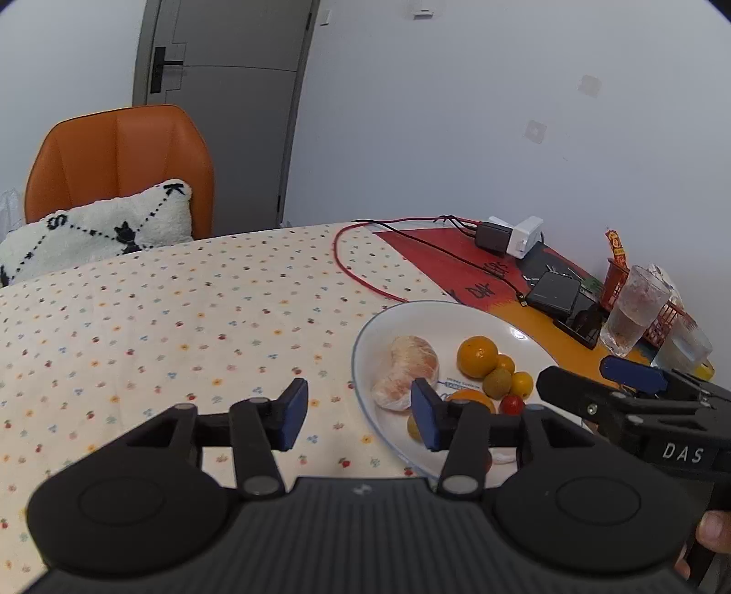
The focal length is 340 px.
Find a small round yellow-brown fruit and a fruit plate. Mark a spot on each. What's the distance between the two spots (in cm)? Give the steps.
Small round yellow-brown fruit: pixel (478, 351), depth ≈ 28.3 cm
Fruit plate: pixel (445, 324), depth ≈ 32.9 cm
Offset across the image ≈ 2.9 cm
Depth offset = 32.9 − 28.3 = 4.6 cm
Distance = √(offset across the image² + depth offset²) = √(2.9² + 4.6²) = 5.4 cm
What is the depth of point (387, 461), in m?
0.222
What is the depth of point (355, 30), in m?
1.105
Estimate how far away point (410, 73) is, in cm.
96.3
